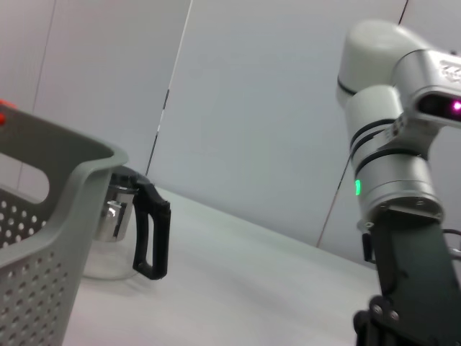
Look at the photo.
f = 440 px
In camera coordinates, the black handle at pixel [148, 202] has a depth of 49.1 centimeters.
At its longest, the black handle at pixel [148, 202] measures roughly 10.9 centimeters.
